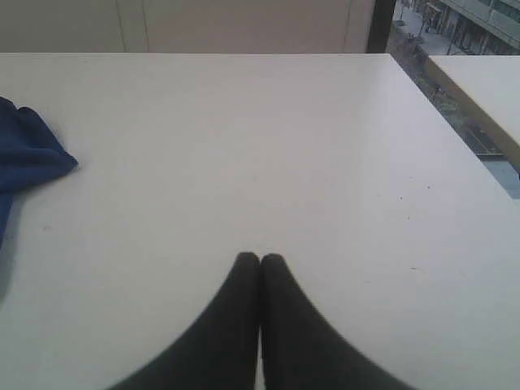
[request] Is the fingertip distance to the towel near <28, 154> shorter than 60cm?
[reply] Yes.
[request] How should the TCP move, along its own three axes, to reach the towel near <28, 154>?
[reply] Left: 22.2cm; down: 4.6cm; forward: 28.0cm.
